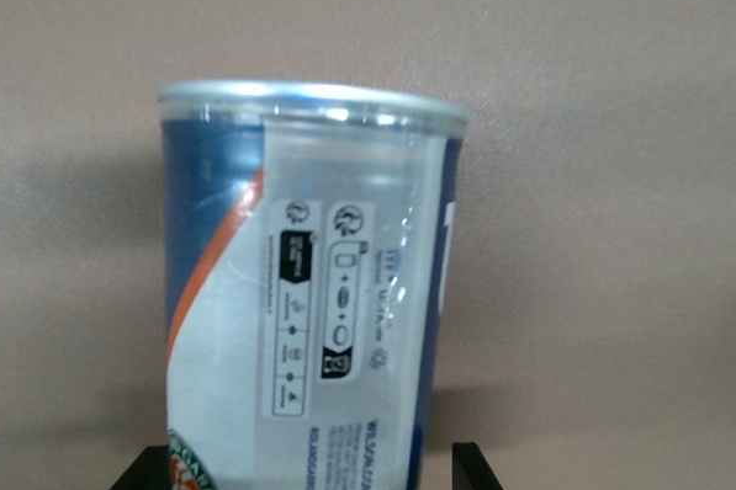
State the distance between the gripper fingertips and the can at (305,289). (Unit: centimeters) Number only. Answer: 9.0
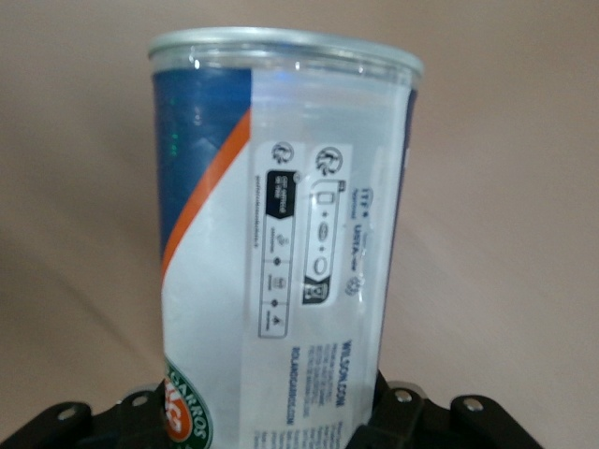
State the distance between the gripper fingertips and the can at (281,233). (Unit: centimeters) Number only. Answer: 9.6
